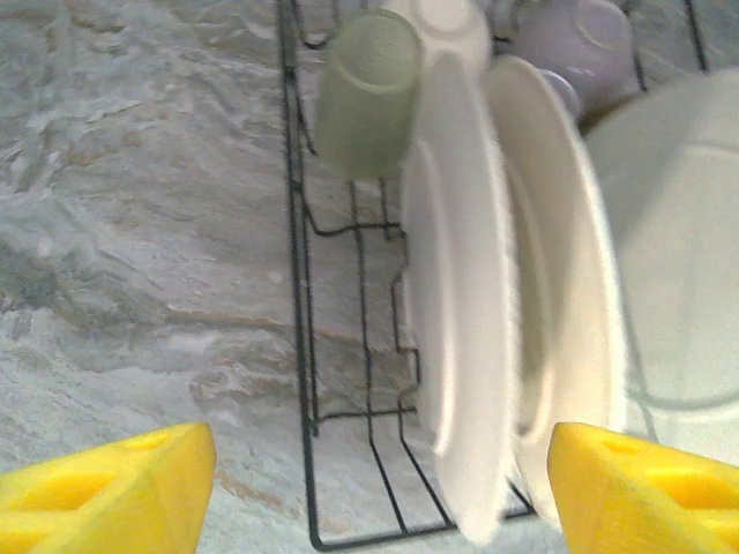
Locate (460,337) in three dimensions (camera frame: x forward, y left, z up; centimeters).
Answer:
(17.6, -3.3, -2.3)

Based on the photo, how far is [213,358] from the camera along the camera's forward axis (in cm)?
35.4

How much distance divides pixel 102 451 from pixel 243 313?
296mm

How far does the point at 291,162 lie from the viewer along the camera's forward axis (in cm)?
39.9

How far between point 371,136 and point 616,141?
17.3cm

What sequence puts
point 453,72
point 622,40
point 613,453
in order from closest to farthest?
point 613,453, point 453,72, point 622,40

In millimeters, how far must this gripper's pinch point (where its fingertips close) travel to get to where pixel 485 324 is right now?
74

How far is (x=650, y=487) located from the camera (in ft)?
0.212

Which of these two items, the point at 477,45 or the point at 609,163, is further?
the point at 477,45

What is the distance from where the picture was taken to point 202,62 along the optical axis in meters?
0.404

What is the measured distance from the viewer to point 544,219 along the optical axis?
7.11 inches

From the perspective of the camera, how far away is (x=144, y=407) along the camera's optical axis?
33.8 centimetres

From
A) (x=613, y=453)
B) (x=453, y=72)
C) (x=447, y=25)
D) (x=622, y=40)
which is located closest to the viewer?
(x=613, y=453)

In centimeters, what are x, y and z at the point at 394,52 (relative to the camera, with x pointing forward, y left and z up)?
(28.0, -1.2, 14.0)

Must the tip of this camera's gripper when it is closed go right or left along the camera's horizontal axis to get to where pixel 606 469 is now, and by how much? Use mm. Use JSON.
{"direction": "right", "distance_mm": 35}

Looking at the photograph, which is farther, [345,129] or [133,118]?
[133,118]

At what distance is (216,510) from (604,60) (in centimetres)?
46.8

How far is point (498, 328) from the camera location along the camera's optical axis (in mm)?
146

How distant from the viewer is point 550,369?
0.621 ft

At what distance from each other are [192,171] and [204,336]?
140 millimetres

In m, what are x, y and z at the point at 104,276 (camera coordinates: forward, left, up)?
(0.352, 0.212, 0.001)

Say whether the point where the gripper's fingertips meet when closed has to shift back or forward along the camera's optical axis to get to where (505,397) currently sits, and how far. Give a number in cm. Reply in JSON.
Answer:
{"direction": "forward", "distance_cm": 5.1}

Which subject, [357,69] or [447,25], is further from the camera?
[447,25]

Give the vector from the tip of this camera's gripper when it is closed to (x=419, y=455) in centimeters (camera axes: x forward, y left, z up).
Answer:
(27.3, -3.5, -10.9)

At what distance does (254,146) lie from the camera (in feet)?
1.299

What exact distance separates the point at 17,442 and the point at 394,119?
34.9 centimetres
